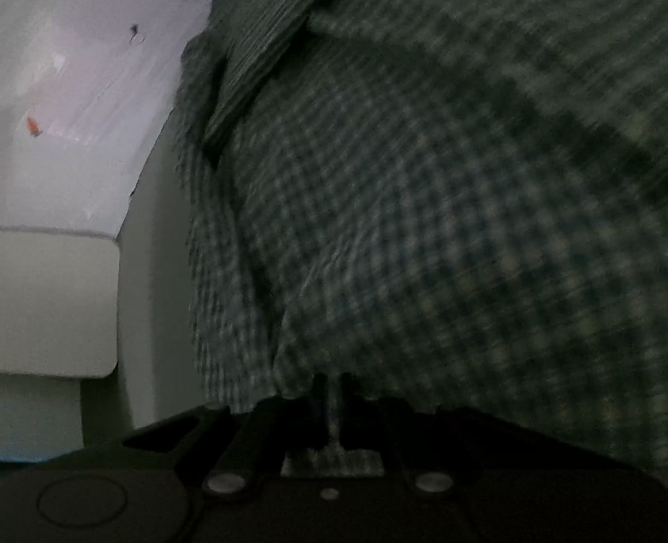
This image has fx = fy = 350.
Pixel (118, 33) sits 408 millimeters from the camera.
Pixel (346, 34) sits 191 millimeters from the camera.
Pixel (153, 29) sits 428 millimeters from the camera.
